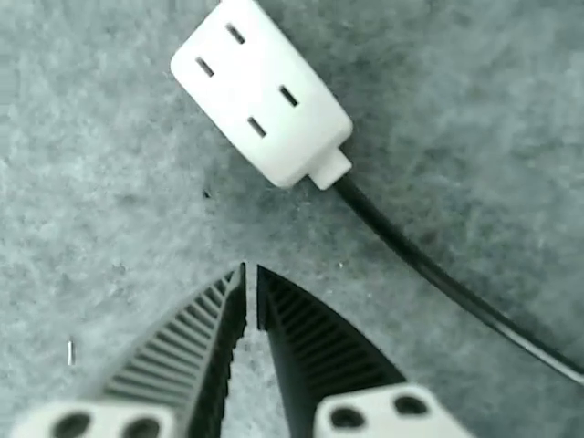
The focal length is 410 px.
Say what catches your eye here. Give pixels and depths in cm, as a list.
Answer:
- white outlet socket [260,96]: 11.9 cm

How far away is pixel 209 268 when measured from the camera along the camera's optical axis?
14.3 cm

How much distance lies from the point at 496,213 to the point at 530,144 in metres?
0.022

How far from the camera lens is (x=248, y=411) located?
14.8 centimetres

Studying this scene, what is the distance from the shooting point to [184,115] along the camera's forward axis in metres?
0.136

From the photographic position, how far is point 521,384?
13.2 centimetres

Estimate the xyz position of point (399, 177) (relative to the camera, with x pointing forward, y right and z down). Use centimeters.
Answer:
(12.9, 3.4, -1.3)

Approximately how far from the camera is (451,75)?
12.2 centimetres

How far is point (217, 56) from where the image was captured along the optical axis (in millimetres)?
119

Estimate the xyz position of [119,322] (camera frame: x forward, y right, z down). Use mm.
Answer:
(152, -62, 38)

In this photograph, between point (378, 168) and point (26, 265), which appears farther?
point (26, 265)

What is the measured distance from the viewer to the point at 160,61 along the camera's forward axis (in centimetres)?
13.5

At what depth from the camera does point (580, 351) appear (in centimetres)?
12.8

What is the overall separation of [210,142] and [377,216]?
0.195ft

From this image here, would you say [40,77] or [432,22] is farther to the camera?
[40,77]

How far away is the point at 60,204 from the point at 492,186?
5.71 inches

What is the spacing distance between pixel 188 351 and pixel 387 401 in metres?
0.044
